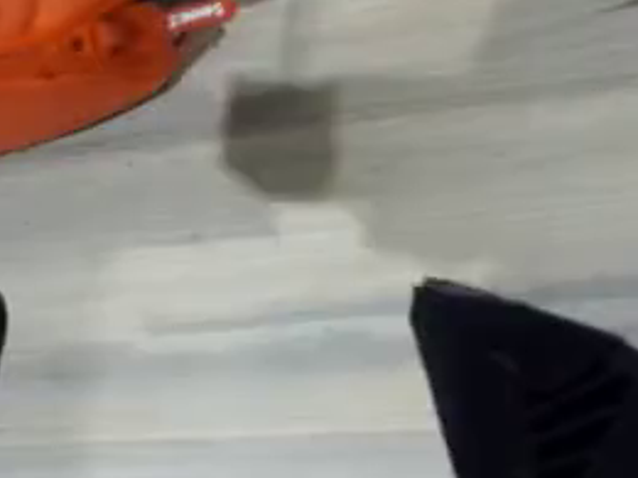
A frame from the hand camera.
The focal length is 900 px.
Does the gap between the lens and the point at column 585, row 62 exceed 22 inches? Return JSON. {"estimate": false}
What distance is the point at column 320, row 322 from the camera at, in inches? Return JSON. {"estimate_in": 16.1}
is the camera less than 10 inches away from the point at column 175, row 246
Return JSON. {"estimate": false}
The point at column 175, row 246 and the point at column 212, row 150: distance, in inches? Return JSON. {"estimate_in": 1.9}
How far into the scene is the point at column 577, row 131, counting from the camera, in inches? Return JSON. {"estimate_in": 14.8}
